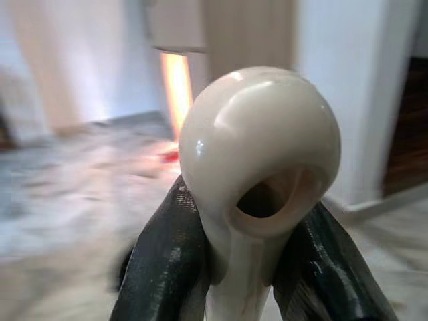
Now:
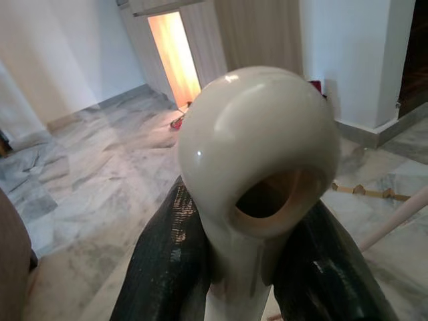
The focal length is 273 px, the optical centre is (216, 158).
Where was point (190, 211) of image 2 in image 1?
moved
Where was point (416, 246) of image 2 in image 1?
out of view
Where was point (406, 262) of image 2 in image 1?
out of view
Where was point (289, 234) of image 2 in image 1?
on the gripper
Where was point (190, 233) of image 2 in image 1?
on the gripper
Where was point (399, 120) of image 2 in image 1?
[381, 201]
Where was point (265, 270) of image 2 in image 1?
on the gripper
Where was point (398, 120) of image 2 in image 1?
[380, 201]
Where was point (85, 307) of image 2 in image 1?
out of view
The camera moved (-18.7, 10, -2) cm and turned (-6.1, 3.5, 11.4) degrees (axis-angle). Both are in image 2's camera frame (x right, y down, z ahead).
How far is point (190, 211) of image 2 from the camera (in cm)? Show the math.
Same point in image 1: it moved, so can't triangulate
Estimated depth ~ 6.4 cm
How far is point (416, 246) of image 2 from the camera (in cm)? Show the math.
Same point in image 1: out of view, so can't triangulate
Estimated depth ~ 88.1 cm
